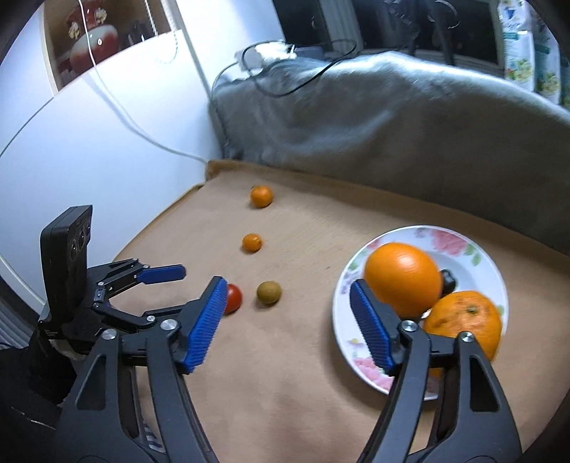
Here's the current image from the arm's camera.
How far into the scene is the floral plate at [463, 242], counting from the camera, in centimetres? 18 cm
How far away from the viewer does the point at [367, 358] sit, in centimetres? 15 cm
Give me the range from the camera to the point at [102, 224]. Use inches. 13 in
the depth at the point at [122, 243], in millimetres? 384 mm
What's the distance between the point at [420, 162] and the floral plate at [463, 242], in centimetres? 10 cm
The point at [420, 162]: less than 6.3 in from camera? no
